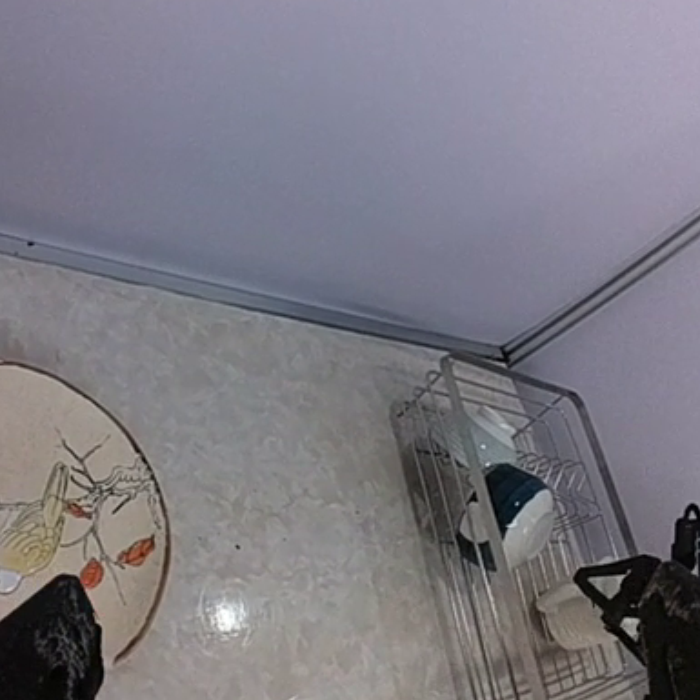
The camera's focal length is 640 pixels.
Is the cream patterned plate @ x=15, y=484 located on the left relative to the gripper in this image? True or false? true
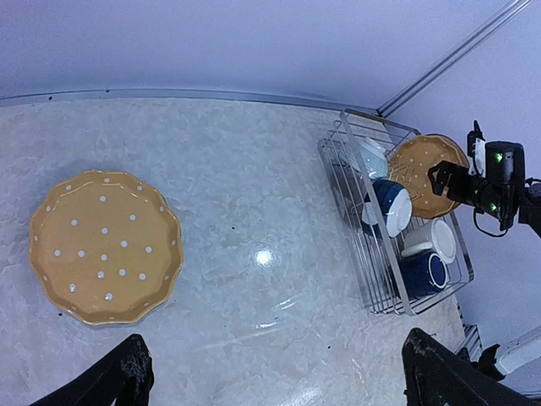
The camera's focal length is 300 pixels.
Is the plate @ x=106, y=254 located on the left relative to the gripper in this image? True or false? true
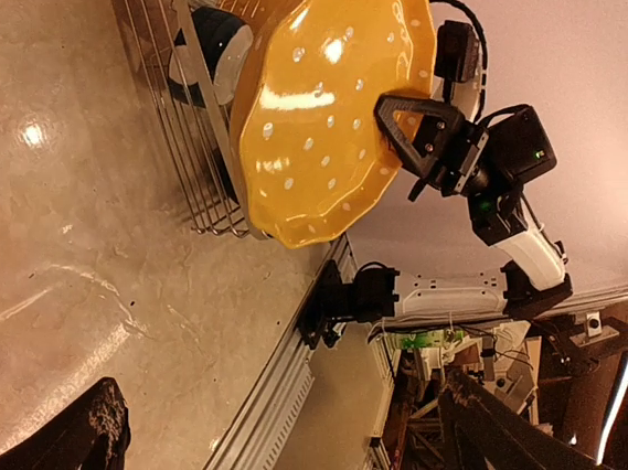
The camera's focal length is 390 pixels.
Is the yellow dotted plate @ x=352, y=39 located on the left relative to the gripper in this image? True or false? false
